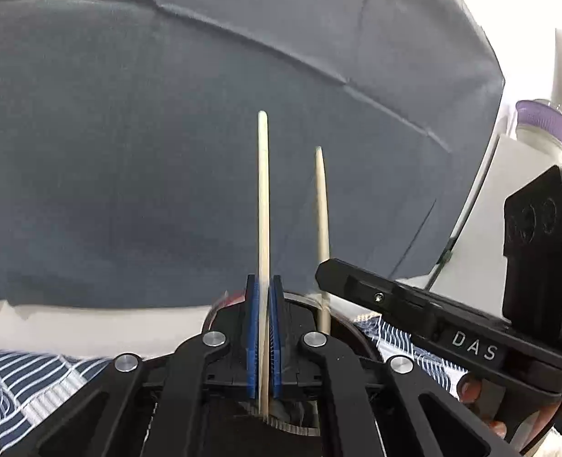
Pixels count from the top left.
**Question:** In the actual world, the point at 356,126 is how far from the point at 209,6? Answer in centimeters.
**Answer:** 21.2 centimeters

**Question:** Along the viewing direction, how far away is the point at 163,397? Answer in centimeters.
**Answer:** 5.3 centimeters

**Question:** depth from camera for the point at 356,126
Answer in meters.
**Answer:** 0.313 meters

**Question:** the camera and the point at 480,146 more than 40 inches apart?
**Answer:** No

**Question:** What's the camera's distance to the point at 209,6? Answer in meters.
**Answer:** 0.169 meters

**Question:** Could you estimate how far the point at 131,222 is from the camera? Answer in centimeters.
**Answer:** 23.7 centimeters

